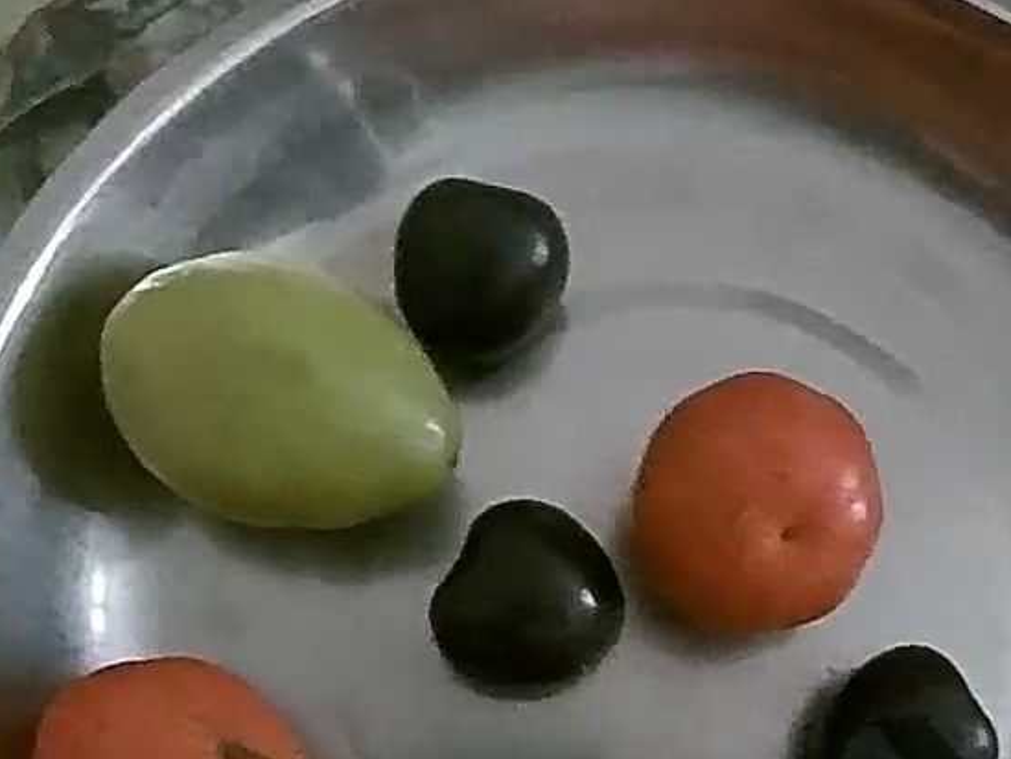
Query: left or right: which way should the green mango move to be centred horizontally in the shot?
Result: Right
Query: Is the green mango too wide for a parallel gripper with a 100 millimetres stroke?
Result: No
